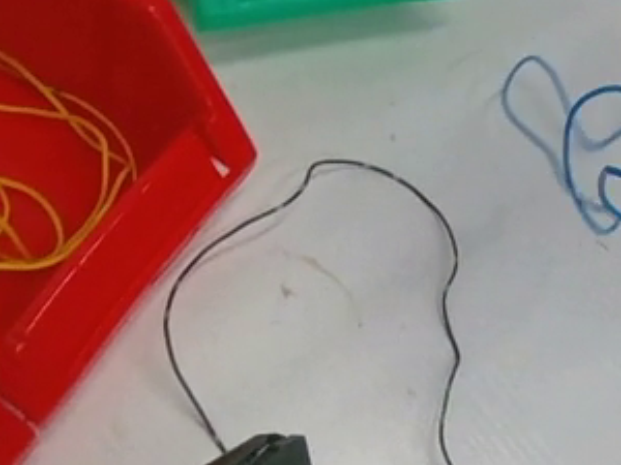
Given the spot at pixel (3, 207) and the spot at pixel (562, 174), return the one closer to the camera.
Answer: the spot at pixel (3, 207)
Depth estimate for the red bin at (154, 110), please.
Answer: ~334 millimetres
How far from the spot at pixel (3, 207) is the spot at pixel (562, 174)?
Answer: ~224 millimetres
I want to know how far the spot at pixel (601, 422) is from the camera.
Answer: ~349 millimetres
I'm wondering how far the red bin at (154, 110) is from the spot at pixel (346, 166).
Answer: ~82 millimetres
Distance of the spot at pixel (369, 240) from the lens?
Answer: ~367 millimetres
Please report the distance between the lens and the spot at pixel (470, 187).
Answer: ~388 millimetres
